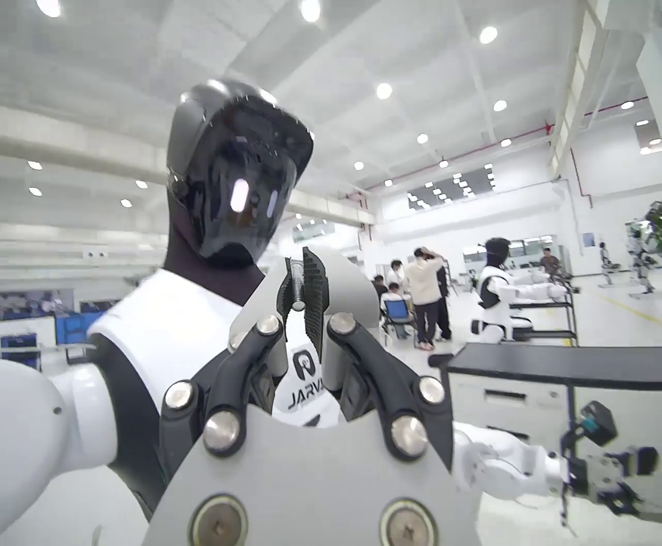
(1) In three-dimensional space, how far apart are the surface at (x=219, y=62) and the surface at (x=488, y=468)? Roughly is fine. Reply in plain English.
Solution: Straight-line distance, the surface at (x=219, y=62) to the surface at (x=488, y=468): 14 feet.
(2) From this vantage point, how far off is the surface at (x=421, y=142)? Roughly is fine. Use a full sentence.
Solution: The distance between the lens and the surface at (x=421, y=142) is 17 feet.
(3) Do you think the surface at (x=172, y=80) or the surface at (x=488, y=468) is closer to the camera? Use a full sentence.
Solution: Looking at the surface at (x=172, y=80) and the surface at (x=488, y=468), the camera sits closer to the surface at (x=488, y=468).
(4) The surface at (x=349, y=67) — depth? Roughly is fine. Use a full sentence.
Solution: From the lens, the surface at (x=349, y=67) is about 11 feet away.
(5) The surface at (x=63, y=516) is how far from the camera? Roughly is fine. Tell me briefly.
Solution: The surface at (x=63, y=516) sits 4 feet from the camera.
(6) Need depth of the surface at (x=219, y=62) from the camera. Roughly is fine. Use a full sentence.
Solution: The range from the camera to the surface at (x=219, y=62) is 10 feet.
